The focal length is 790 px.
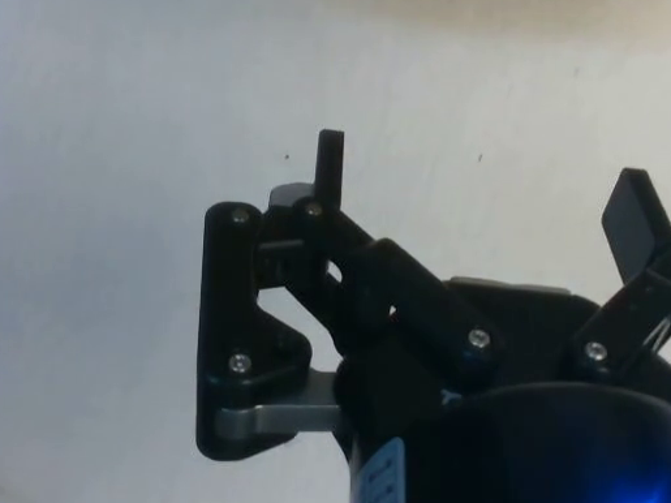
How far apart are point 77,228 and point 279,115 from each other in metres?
0.149

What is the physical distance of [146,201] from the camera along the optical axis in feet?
1.627

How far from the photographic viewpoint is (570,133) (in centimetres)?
46.9

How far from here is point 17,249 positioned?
0.513 metres

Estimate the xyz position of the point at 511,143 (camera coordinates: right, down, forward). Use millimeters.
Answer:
(105, -64, 473)

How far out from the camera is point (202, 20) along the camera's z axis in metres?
0.449

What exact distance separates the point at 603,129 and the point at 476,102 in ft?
0.255

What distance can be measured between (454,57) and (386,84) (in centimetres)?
4.1

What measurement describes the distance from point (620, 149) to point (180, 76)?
0.858 feet

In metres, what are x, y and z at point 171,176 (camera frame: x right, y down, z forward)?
(-0.100, -0.045, 0.488)

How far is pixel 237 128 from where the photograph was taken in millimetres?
475

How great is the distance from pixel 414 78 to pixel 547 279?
15.8 cm

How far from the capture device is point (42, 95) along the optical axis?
18.52 inches

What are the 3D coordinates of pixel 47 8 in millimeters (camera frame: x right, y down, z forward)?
(-158, -133, 449)

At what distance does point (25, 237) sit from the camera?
50.9 centimetres

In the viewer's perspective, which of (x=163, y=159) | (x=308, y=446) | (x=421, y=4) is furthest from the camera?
(x=308, y=446)

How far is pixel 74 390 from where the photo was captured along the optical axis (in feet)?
1.828

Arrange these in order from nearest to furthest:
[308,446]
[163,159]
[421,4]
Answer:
[421,4], [163,159], [308,446]

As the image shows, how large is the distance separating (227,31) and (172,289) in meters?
0.170

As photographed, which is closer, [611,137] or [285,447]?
[611,137]

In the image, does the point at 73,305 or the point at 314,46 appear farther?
the point at 73,305

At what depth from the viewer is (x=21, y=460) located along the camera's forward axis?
1.919 feet
